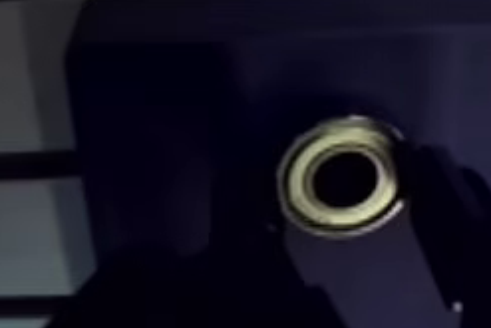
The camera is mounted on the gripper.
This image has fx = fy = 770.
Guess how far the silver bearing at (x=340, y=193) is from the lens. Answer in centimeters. Approximately 18.1 centimeters.
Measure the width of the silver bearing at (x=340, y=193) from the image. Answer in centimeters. Approximately 2.8 centimeters.
